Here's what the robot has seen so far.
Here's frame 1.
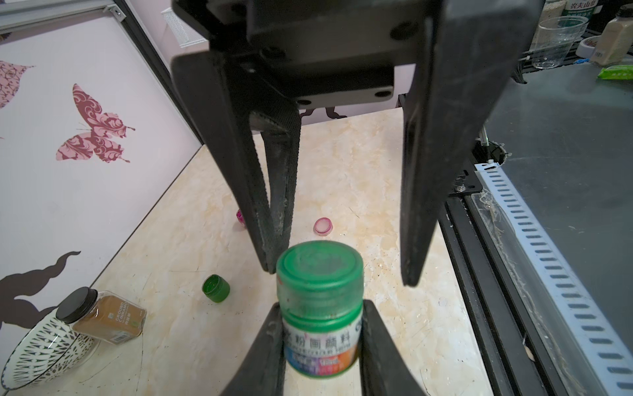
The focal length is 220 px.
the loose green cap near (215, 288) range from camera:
0.354 m.
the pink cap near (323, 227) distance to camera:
0.421 m.
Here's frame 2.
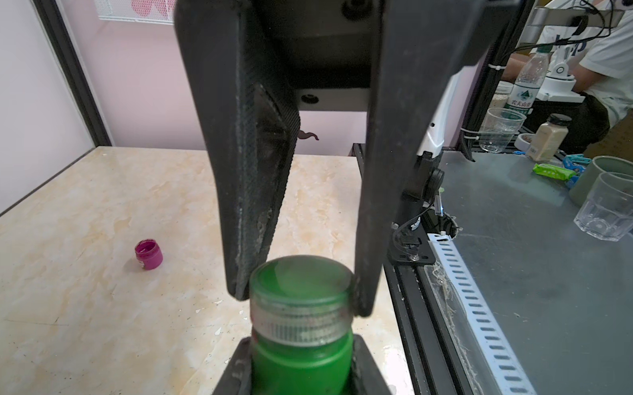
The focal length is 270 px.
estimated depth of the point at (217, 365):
0.302 m.
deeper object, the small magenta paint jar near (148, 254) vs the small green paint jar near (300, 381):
The small magenta paint jar.
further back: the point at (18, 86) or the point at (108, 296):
The point at (18, 86).
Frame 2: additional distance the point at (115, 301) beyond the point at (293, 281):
0.271 m.
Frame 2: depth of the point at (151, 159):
0.668 m.
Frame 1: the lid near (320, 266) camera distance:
0.083 m.
